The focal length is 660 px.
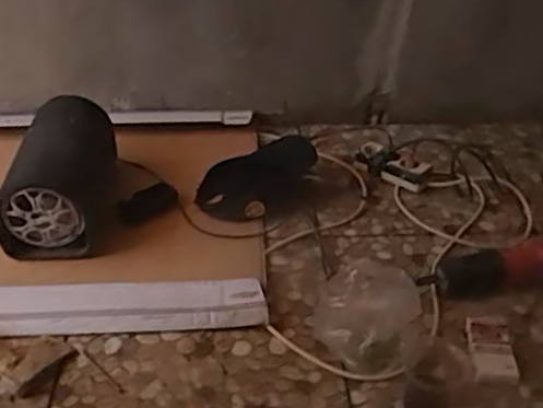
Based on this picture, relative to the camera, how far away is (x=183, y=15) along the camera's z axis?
1.310 metres

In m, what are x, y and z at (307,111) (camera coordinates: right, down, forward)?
(0.078, -0.199, 1.423)

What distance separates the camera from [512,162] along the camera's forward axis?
1.450 m

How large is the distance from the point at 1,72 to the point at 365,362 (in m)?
0.949

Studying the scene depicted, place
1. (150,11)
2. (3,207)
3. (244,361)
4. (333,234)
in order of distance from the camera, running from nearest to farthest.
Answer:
(244,361) < (3,207) < (333,234) < (150,11)

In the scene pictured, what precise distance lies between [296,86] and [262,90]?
73 millimetres

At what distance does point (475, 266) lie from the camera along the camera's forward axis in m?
1.115

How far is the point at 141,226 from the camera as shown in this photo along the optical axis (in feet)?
4.068

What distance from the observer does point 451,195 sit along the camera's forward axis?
50.56 inches

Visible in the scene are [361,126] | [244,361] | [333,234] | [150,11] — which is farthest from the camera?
[361,126]

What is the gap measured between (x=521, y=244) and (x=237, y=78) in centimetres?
64.1

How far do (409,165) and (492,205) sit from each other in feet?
0.570

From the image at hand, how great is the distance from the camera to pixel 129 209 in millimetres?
1257

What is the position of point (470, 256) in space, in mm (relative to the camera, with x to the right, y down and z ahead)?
(345, 91, 1140)

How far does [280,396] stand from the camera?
0.916m

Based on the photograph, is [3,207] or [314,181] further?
[314,181]

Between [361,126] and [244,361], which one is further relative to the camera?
[361,126]

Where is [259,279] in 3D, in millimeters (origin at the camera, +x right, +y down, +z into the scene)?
(-19, 122, 1073)

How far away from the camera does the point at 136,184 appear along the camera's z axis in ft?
4.268

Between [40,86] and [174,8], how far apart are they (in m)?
0.329

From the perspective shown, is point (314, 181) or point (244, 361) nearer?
point (244, 361)

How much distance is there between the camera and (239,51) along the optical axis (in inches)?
51.99

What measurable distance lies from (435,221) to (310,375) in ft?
1.377
